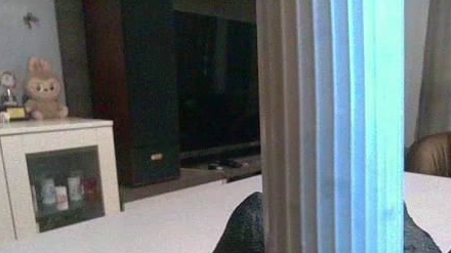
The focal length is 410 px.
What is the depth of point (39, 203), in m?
1.270
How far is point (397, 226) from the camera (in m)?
0.063
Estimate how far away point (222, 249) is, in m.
0.073
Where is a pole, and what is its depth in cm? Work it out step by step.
Location: (329, 143)
Opposite edges: (262, 184), (402, 184)
Size in pixels = 402 - 262 = 140 px
True size ≈ 2.1 cm
Distance = focal length × true size / size in pixels = 410 × 2.1 / 140 = 6.2 cm
